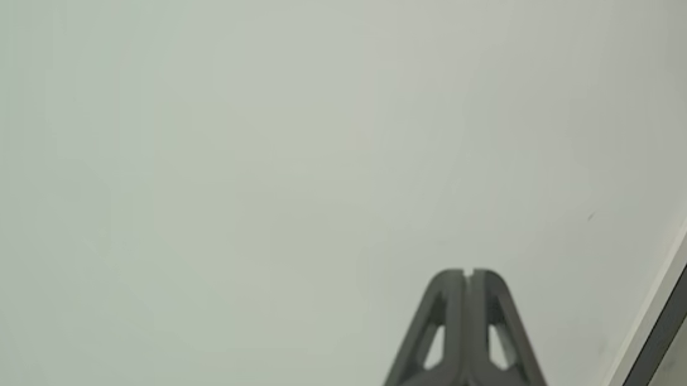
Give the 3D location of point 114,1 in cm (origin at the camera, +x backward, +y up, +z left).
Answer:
(-68.3, 18.7, 22.1)

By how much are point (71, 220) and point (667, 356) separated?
813 mm

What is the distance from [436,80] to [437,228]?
0.619ft

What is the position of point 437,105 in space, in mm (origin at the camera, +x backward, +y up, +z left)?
(-698, 99, -104)

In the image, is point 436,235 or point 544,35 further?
point 436,235

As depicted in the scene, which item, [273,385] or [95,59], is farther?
[273,385]

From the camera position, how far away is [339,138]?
0.726 m

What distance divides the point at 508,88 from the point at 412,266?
25.9cm

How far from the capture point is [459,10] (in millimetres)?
650

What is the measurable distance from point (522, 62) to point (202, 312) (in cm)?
51.7

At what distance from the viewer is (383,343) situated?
857 mm

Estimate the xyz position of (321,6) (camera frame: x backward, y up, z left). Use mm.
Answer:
(-664, 189, 20)

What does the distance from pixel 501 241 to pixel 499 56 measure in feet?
0.777

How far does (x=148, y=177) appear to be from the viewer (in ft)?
2.527

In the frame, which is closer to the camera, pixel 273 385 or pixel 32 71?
pixel 32 71

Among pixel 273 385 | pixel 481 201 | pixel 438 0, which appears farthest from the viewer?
pixel 273 385

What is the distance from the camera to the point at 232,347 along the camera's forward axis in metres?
0.878

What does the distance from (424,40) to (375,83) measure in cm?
7.1

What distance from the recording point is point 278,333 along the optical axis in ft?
2.830

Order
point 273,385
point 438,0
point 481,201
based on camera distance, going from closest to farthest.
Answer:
point 438,0
point 481,201
point 273,385

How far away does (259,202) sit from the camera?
0.773 m

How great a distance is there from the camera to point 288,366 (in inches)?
34.91

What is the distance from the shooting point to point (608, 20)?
636mm
